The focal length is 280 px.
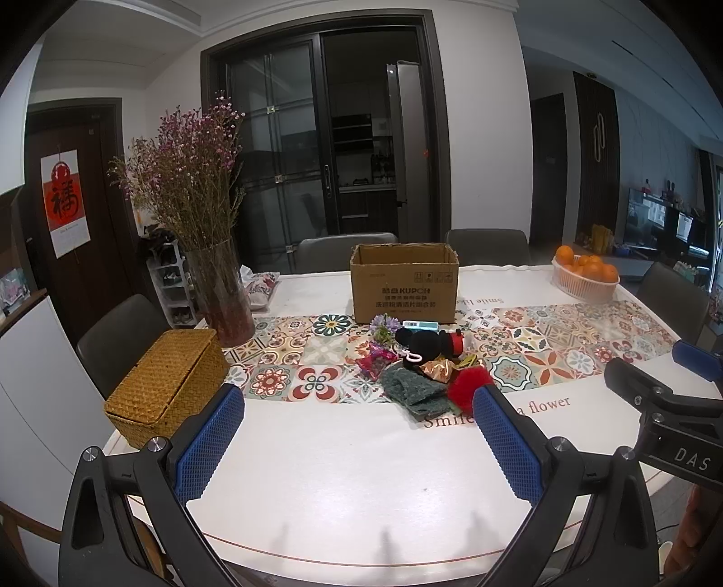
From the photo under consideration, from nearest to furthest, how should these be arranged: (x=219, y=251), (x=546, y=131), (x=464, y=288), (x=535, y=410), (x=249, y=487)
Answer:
(x=249, y=487), (x=535, y=410), (x=219, y=251), (x=464, y=288), (x=546, y=131)

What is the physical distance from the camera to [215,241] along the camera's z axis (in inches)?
20.20

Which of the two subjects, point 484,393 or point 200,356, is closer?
point 484,393

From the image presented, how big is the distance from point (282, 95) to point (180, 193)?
4.946 feet

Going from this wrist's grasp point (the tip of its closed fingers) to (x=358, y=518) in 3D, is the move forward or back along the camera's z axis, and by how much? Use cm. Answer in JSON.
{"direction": "forward", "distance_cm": 14.2}

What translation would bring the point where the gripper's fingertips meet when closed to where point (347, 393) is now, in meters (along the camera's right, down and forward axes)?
(-0.018, 0.115, 0.340)

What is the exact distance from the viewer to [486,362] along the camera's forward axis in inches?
19.50

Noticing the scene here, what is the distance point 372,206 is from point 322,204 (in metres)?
1.85

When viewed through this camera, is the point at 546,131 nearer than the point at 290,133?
No

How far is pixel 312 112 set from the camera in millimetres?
1432

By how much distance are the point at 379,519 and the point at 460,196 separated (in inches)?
67.07

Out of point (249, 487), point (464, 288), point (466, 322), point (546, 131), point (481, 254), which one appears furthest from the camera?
point (546, 131)

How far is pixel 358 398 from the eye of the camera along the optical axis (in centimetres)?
45.7

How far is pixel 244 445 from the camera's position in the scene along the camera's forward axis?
1.230 feet

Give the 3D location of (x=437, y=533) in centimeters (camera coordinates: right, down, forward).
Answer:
(9.4, 27.1, 24.0)

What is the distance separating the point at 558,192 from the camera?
7.753 ft

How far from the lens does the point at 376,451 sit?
0.36m

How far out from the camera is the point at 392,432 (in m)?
0.39

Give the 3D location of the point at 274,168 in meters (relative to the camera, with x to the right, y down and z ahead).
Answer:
(-0.556, -0.926, 1.633)

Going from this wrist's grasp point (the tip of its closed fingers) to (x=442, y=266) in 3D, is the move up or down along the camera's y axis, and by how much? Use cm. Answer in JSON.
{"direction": "up", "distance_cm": 11.9}

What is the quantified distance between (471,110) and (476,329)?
1467 millimetres

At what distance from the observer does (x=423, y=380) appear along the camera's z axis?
420 mm

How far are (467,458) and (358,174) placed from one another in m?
3.90

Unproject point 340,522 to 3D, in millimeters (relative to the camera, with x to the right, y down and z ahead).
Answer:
(-22, 266, 268)

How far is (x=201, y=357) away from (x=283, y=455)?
0.755ft

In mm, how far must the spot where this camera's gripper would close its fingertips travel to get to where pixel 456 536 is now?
285

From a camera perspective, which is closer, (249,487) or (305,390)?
(249,487)
